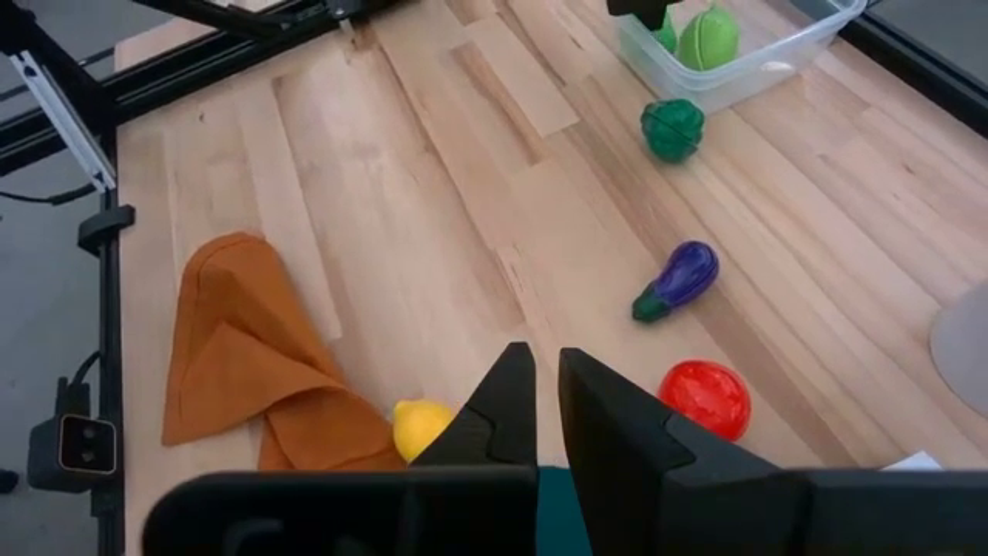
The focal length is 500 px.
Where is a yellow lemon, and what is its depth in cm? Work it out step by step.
Location: (423, 417)
Edge pixels: (395, 442), (434, 403)
Size in the image = sqrt((434 - 395)^2 + (442 - 403)^2) = 55 px
Actual size ≈ 3.5 cm
Depth = focal length * actual size / size in the image = 500 * 3.5 / 55 = 31.8 cm
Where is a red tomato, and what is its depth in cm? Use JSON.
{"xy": [701, 391], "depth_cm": 30.4}
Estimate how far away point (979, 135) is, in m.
0.398
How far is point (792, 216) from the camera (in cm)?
39.2
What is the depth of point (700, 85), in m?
0.397
